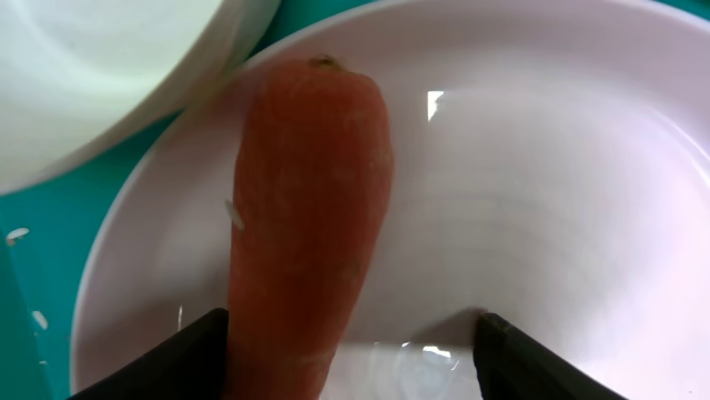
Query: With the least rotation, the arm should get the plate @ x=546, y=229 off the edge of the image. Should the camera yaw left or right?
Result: left
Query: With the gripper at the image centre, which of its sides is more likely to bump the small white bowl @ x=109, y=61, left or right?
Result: left
